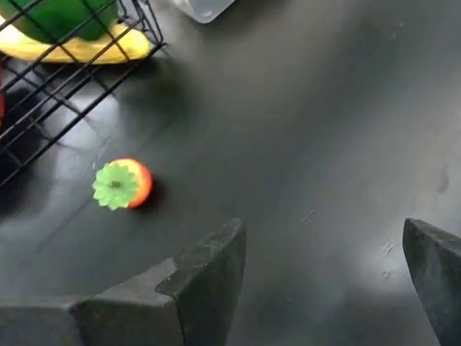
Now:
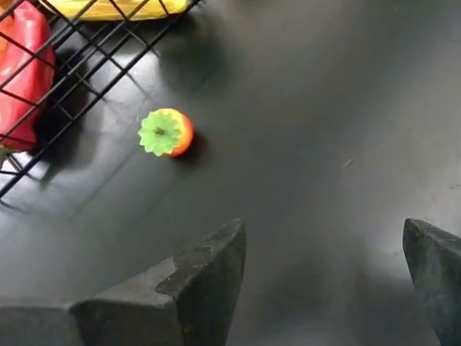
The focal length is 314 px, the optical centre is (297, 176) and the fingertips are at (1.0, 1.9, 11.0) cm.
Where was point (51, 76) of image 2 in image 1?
out of view
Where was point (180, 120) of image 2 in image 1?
[138, 172]
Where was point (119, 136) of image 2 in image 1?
[73, 184]
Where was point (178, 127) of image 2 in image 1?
[135, 180]
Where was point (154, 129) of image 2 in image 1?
[109, 183]
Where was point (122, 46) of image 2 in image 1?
[81, 89]
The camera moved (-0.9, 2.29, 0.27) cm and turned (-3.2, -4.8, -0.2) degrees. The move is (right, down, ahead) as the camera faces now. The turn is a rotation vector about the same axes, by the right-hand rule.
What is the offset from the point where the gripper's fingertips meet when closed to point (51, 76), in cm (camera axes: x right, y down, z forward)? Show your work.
Match in image 1: out of view, so can't triangulate
Depth ≈ 24.7 cm
Right of the camera ≈ -19.7 cm
Down from the camera ≈ -8.0 cm
Offset = (right, down, depth) - fingertips = (-19.7, -8.0, 24.7) - (1.0, 1.9, 11.0) = (-20.7, -9.9, 13.7) cm
Between the fingers? no
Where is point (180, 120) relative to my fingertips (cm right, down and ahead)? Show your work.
Match in image 1: (138, 172)
Lens distortion: small
Corrected for the turn = (138, 172) rotated by (3.2, 4.8, 0.2) degrees = (170, 154)
Parallax in y = 154 - 120 = 34 px
Pixels from centre = 154 - 176 = -22 px
Depth = (focal length · move down - pixels from centre · move ahead) / parallax = (314 · 2.29 - (-22) · 0.27) / 34 = (719.06 - (-5.94)) / 34 = 725 / 34 = 21.3 cm
Right of the camera = (x - centre x) · depth / focal length = (180 - 297) · 21.3 / 314 = -7.9 cm
Down from the camera = (y - centre y) · depth / focal length = (120 - 176) · 21.3 / 314 = -3.8 cm
Offset = (right, down, depth) - fingertips = (-7.9, -3.8, 21.3) - (1.0, 1.9, 11.0) = (-8.9, -5.7, 10.3) cm
Between the fingers? no
